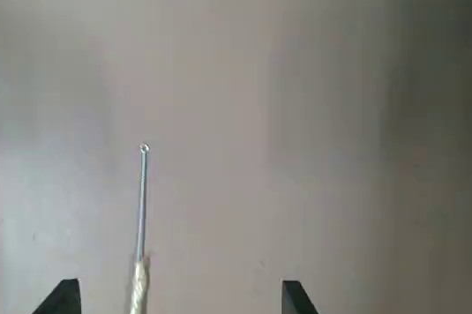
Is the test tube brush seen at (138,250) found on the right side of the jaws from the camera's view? Nope.
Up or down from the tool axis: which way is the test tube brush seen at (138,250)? Down.
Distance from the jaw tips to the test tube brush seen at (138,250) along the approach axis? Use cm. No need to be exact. 16 centimeters.
